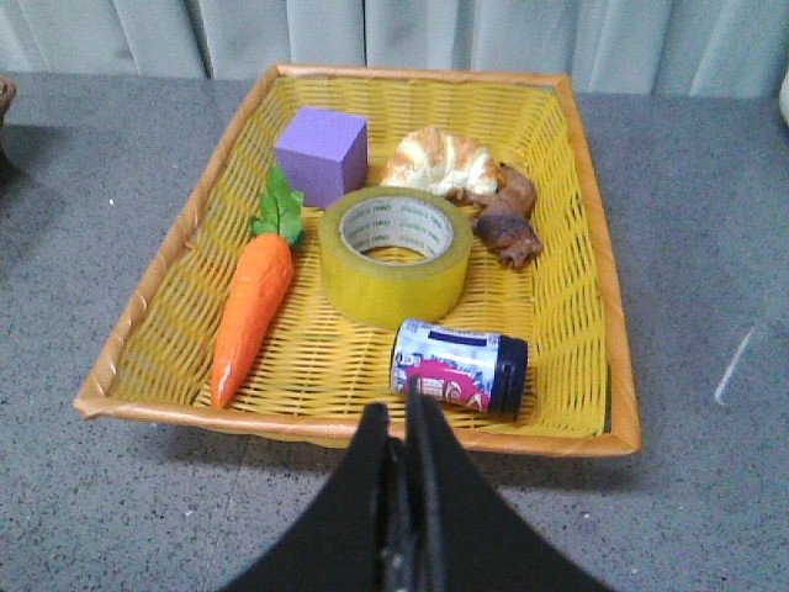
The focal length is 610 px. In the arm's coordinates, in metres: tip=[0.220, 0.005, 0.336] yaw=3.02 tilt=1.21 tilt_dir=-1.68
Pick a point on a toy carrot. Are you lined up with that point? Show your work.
Toy carrot: pixel (264, 270)
Where the gripper would land if it went straight down: below the picture
Offset right in the picture ~ -0.099 m
Offset up in the picture ~ 0.259 m
Picture right, in the arm's axes = (cos(yaw), sin(yaw)) = (cos(3.02), sin(3.02)) = (-0.993, 0.121)
Picture up, in the arm's axes = (-sin(yaw), cos(yaw)) = (-0.121, -0.993)
Move = offset right * picture right + offset up * picture up = -0.099 * (-0.993, 0.121) + 0.259 * (-0.121, -0.993) = (0.067, -0.269) m
Goal = tip + move = (0.220, 0.005) + (0.067, -0.269) = (0.287, -0.264) m
Distance to move = sqrt(0.067**2 + (-0.269)**2) = 0.277 m
Lined up (within 0.02 m)? 0.277 >= 0.02, so no
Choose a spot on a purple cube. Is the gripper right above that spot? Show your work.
Purple cube: pixel (322, 147)
Where the gripper would land if it went straight down: below the picture
Offset right in the picture ~ -0.064 m
Offset up in the picture ~ 0.370 m
Picture right, in the arm's axes = (cos(yaw), sin(yaw)) = (cos(3.02), sin(3.02)) = (-0.993, 0.121)
Picture up, in the arm's axes = (-sin(yaw), cos(yaw)) = (-0.121, -0.993)
Move = offset right * picture right + offset up * picture up = -0.064 * (-0.993, 0.121) + 0.370 * (-0.121, -0.993) = (0.019, -0.375) m
Goal = tip + move = (0.220, 0.005) + (0.019, -0.375) = (0.239, -0.370) m
Distance to move = sqrt(0.019**2 + (-0.375)**2) = 0.375 m
Lined up (within 0.02 m)? 0.375 >= 0.02, so no
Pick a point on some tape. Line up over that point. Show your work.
Tape: pixel (376, 292)
Where the gripper would land if it went straight down: below the picture
Offset right in the picture ~ -0.020 m
Offset up in the picture ~ 0.233 m
Picture right, in the arm's axes = (cos(yaw), sin(yaw)) = (cos(3.02), sin(3.02)) = (-0.993, 0.121)
Picture up, in the arm's axes = (-sin(yaw), cos(yaw)) = (-0.121, -0.993)
Move = offset right * picture right + offset up * picture up = -0.020 * (-0.993, 0.121) + 0.233 * (-0.121, -0.993) = (-0.008, -0.234) m
Goal = tip + move = (0.220, 0.005) + (-0.008, -0.234) = (0.212, -0.229) m
Distance to move = sqrt((-0.008)**2 + (-0.234)**2) = 0.234 m
Lined up before the move (within 0.02 m)? 0.234 >= 0.02, so no
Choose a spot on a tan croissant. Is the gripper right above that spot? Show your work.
Tan croissant: pixel (434, 160)
Where the gripper would land if it went straight down: below the picture
Offset right in the picture ~ 0.026 m
Offset up in the picture ~ 0.375 m
Picture right, in the arm's axes = (cos(yaw), sin(yaw)) = (cos(3.02), sin(3.02)) = (-0.993, 0.121)
Picture up, in the arm's axes = (-sin(yaw), cos(yaw)) = (-0.121, -0.993)
Move = offset right * picture right + offset up * picture up = 0.026 * (-0.993, 0.121) + 0.375 * (-0.121, -0.993) = (-0.071, -0.369) m
Goal = tip + move = (0.220, 0.005) + (-0.071, -0.369) = (0.149, -0.364) m
Distance to move = sqrt((-0.071)**2 + (-0.369)**2) = 0.376 m
Lined up (within 0.02 m)? 0.376 >= 0.02, so no
